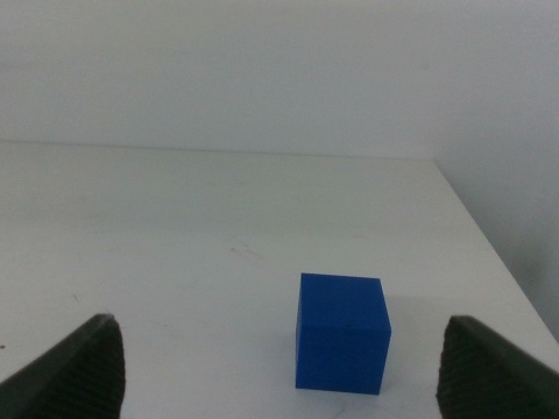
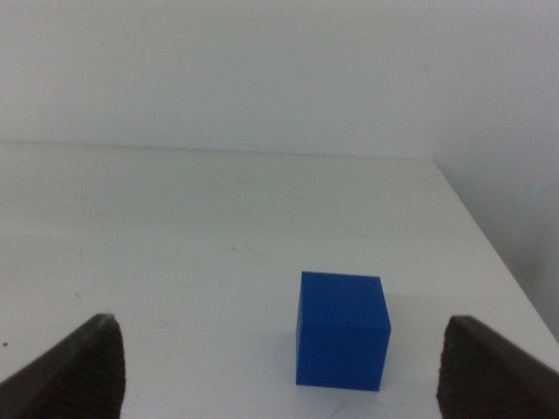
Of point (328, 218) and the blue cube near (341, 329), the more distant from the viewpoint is point (328, 218).
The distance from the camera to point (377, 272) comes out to 0.430 m.
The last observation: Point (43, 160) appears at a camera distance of 0.592 m.
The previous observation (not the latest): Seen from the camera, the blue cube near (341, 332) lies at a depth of 0.288 m.
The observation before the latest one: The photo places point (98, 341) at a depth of 0.098 m.
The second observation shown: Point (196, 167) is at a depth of 0.600 m.
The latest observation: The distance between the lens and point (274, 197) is 0.544 m.
